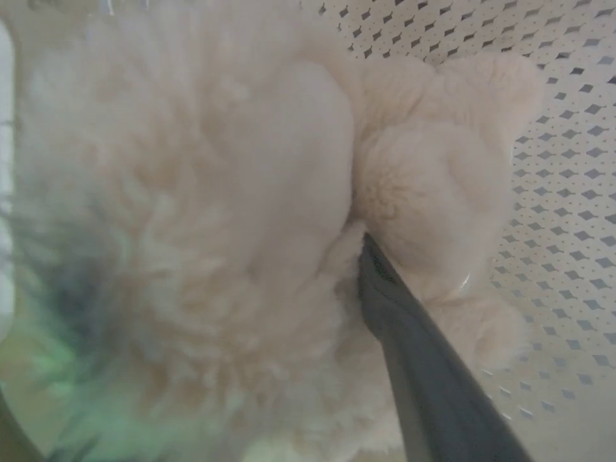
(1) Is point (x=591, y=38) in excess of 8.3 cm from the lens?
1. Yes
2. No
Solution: 1
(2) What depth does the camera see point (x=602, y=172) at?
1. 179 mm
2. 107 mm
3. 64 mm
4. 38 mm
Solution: 1
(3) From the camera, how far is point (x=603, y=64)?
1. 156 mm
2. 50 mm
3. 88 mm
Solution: 1
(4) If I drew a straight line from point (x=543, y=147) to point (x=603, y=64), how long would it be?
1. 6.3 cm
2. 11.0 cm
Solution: 1
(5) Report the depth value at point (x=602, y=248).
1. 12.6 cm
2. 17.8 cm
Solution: 2
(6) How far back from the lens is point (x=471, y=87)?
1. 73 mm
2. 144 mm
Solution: 2
